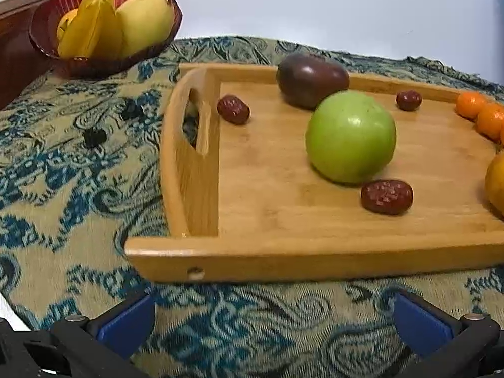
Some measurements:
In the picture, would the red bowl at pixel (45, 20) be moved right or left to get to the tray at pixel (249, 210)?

Right

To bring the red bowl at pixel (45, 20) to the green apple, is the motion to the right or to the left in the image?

Right

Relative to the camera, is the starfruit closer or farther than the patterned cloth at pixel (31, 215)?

Farther

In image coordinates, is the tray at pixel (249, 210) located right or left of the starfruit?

Right

